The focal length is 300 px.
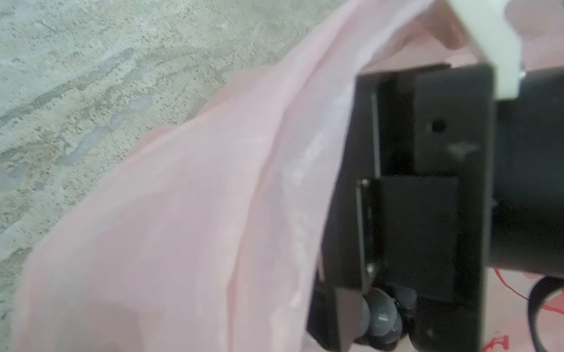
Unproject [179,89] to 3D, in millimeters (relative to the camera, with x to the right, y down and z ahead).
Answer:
(-68, -53, 195)

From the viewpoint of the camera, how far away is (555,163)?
0.220 feet

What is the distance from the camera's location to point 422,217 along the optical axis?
0.069 meters

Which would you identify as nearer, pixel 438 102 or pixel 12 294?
pixel 438 102

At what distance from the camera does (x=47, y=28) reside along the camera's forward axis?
0.534ft

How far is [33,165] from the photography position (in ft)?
0.449

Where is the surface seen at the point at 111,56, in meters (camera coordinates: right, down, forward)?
(-0.104, -0.068, 0.177)

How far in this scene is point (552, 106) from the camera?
0.231 ft

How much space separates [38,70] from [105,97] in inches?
1.32

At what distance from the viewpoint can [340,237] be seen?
7.2cm

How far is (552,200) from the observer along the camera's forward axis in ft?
0.221

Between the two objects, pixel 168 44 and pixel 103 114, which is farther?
pixel 168 44

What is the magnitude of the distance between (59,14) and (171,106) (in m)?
0.079

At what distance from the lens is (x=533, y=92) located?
0.242 ft

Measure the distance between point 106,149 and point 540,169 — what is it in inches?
6.90

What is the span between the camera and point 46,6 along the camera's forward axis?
0.167 metres

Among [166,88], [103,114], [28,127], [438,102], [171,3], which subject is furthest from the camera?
[171,3]

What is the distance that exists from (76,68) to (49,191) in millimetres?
69

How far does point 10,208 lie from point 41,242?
0.022 m

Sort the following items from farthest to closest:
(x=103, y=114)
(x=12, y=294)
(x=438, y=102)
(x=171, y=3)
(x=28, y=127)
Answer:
(x=171, y=3), (x=103, y=114), (x=28, y=127), (x=12, y=294), (x=438, y=102)

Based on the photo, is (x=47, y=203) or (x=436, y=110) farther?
(x=47, y=203)

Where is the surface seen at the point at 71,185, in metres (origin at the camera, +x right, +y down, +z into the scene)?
(-0.105, 0.004, 0.143)

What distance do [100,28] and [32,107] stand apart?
64 millimetres
